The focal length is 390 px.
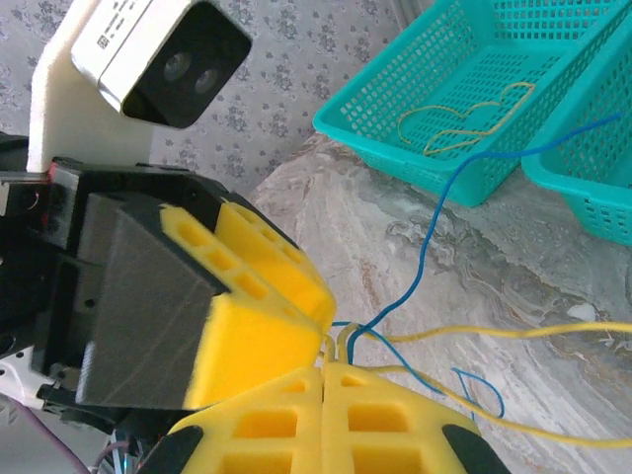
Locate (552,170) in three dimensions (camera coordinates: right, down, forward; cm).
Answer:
(19.3, -5.5, 31.3)

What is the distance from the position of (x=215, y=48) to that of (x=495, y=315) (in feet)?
1.07

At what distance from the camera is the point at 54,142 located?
118 mm

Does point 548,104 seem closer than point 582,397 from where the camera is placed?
No

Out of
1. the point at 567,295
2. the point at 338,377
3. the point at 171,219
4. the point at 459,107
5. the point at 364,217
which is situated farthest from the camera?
the point at 459,107

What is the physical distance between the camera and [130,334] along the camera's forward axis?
10.2 cm

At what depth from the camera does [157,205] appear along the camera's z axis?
0.12m

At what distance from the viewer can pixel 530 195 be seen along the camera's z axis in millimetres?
410

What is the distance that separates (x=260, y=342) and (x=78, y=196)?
0.217 feet

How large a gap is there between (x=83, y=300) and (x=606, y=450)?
328 millimetres

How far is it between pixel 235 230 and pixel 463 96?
0.52 meters

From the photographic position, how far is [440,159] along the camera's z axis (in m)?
0.50

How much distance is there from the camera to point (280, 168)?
69.6 cm

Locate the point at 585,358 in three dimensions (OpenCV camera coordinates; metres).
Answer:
(0.208, 0.094, 0.296)

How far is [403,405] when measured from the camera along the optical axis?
70mm

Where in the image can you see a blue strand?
(423, 253)

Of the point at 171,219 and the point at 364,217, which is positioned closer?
the point at 171,219

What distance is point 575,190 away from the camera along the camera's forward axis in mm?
270
